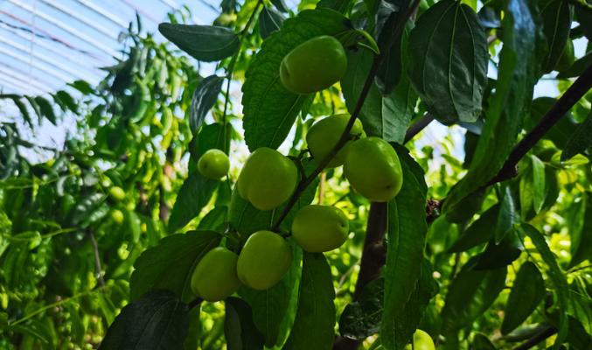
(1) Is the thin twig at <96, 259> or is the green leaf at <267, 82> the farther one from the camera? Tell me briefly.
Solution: Looks like the thin twig.
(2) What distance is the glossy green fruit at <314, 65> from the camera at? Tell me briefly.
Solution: Around 0.425 metres.
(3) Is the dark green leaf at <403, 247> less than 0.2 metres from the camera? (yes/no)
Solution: no
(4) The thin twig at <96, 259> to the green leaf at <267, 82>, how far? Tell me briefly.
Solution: Roughly 0.802 metres in a straight line.
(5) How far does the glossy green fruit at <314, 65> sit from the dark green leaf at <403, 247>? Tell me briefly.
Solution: roughly 0.104 metres
